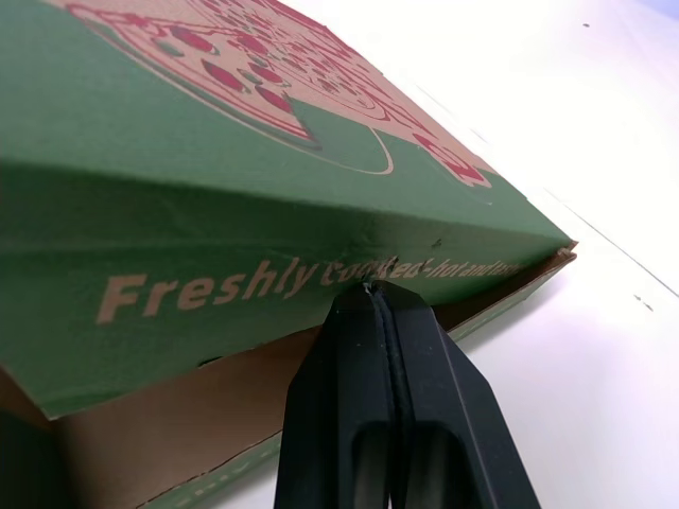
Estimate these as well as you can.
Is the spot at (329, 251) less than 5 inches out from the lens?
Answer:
Yes.
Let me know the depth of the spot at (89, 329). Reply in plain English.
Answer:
From the lens, the spot at (89, 329) is about 2.3 inches away.
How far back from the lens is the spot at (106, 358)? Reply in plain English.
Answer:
The depth at the spot at (106, 358) is 2.6 inches.
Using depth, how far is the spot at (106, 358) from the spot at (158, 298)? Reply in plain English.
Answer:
Going straight from the spot at (106, 358) to the spot at (158, 298) covers 0.6 inches.
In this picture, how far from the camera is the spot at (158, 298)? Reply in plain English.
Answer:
The estimated depth of the spot at (158, 298) from the camera is 2.4 inches.
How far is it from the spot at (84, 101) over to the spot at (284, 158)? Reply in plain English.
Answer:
From the spot at (84, 101) to the spot at (284, 158) it is 1.1 inches.
